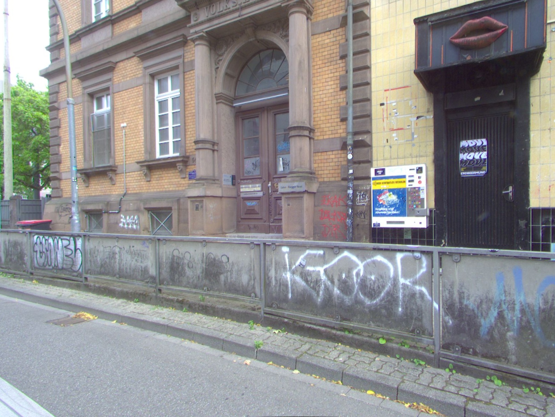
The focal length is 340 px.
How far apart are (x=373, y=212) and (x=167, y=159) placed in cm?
567

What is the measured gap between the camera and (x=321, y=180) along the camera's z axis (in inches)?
277

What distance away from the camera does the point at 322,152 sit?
702 cm

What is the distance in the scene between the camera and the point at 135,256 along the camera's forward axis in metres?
5.71

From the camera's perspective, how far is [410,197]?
560 centimetres

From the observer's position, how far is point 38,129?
91.3 ft

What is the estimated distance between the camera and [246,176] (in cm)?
870

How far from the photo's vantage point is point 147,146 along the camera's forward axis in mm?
9910

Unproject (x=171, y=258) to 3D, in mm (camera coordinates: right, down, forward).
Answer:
(-1606, 739, 5288)

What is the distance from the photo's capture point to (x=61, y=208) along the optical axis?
1205 cm

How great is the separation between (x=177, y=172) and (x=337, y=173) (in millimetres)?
4601

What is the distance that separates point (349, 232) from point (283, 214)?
1.50 meters

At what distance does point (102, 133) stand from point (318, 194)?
8072mm

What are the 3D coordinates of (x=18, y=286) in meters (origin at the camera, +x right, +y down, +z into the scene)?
(-5.12, 1.48, 7.05)

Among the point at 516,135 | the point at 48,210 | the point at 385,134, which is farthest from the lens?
the point at 48,210

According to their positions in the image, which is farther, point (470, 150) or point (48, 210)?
point (48, 210)

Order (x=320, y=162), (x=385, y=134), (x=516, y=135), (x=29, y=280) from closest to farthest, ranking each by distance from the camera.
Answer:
(x=516, y=135), (x=385, y=134), (x=320, y=162), (x=29, y=280)

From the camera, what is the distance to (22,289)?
684cm

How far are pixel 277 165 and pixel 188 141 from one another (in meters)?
2.58

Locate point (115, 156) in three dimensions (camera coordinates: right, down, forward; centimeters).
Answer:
(-490, -149, 1067)

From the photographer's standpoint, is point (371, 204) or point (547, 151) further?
point (371, 204)

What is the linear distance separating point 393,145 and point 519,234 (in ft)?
8.25

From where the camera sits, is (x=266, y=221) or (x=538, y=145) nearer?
(x=538, y=145)
